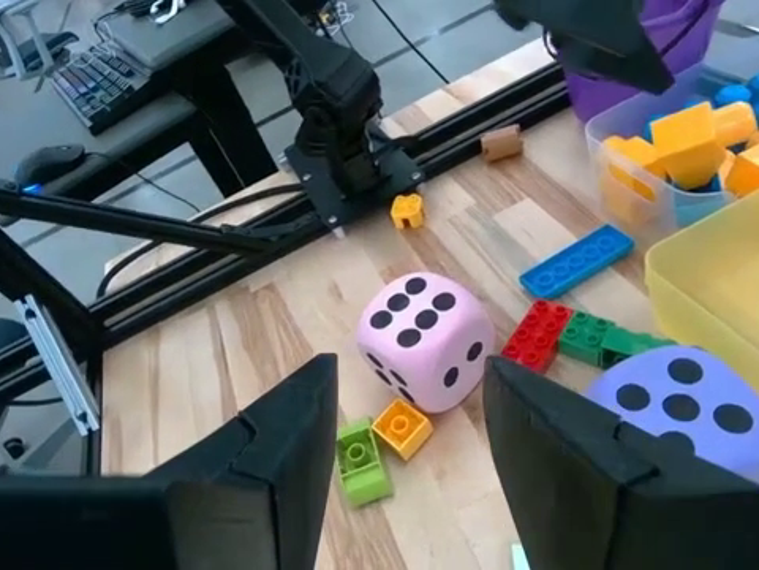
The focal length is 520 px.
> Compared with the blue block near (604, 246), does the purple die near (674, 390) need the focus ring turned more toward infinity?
No.
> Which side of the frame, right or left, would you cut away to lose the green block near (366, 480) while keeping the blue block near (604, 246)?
Left.
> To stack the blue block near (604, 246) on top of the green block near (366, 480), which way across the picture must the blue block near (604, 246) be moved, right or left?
Left.
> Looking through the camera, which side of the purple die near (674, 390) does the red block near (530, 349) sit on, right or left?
Left.
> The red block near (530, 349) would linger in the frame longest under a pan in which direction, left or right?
Right.
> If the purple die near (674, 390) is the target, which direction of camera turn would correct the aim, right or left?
Right.
